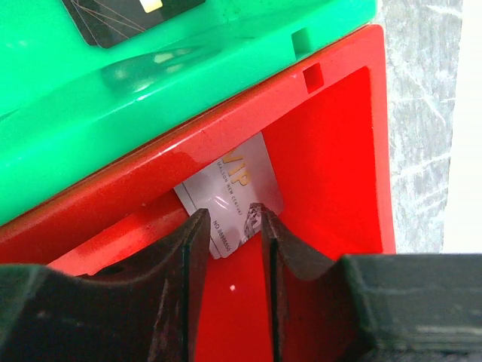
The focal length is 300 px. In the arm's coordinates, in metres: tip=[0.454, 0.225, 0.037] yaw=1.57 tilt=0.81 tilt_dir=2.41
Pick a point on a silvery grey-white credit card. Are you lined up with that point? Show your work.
Silvery grey-white credit card: pixel (230, 188)
Spot straight below the gripper: (218, 198)
Gap right in the picture ≈ 0.007 m
Gap up in the picture ≈ 0.004 m
Picture right, in the arm's axes = (cos(yaw), sin(yaw)) = (cos(1.57), sin(1.57)) = (0.001, 1.000)
Picture up, in the arm's axes = (-sin(yaw), cos(yaw)) = (-1.000, 0.001)
Move = gap right × picture right + gap up × picture up = 0.007 × (0.001, 1.000) + 0.004 × (-1.000, 0.001) = (-0.004, 0.007) m
Goal = tip + move = (0.454, 0.225) + (-0.004, 0.007) = (0.450, 0.232) m
Length of the move = √((-0.004)² + 0.007²) = 0.008 m
Lined up (within 0.02 m)? 0.008 < 0.02, so yes
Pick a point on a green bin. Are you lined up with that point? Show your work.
Green bin: pixel (173, 83)
Spot straight below the gripper: (218, 198)
Gap right in the picture ≈ -0.051 m
Gap up in the picture ≈ 0.062 m
Picture right, in the arm's axes = (cos(yaw), sin(yaw)) = (cos(1.57), sin(1.57)) = (0.001, 1.000)
Picture up, in the arm's axes = (-sin(yaw), cos(yaw)) = (-1.000, 0.001)
Move = gap right × picture right + gap up × picture up = -0.051 × (0.001, 1.000) + 0.062 × (-1.000, 0.001) = (-0.062, -0.051) m
Goal = tip + move = (0.454, 0.225) + (-0.062, -0.051) = (0.392, 0.174) m
Length of the move = √((-0.062)² + (-0.051)²) = 0.080 m
Lined up (within 0.02 m)? 0.080 ≥ 0.02, so no
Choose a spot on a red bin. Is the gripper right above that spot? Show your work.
Red bin: pixel (331, 151)
Spot straight below the gripper: (218, 198)
Gap right in the picture ≈ 0.029 m
Gap up in the picture ≈ 0.033 m
Picture right, in the arm's axes = (cos(yaw), sin(yaw)) = (cos(1.57), sin(1.57)) = (0.001, 1.000)
Picture up, in the arm's axes = (-sin(yaw), cos(yaw)) = (-1.000, 0.001)
Move = gap right × picture right + gap up × picture up = 0.029 × (0.001, 1.000) + 0.033 × (-1.000, 0.001) = (-0.033, 0.029) m
Goal = tip + move = (0.454, 0.225) + (-0.033, 0.029) = (0.421, 0.254) m
Length of the move = √((-0.033)² + 0.029²) = 0.044 m
Lined up (within 0.02 m)? 0.044 ≥ 0.02, so no
